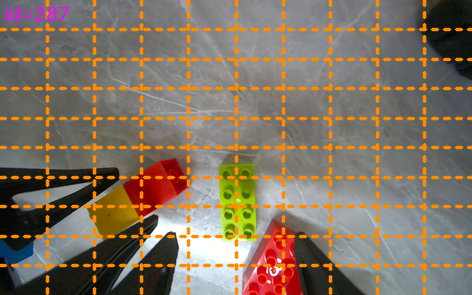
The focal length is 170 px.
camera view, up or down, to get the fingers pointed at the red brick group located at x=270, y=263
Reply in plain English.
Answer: Down, in the image.
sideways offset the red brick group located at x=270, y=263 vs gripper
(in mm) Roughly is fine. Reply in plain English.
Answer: Should be 30 mm to the right.
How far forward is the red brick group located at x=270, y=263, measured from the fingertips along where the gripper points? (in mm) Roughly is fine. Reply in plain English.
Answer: 24 mm from the fingertips.
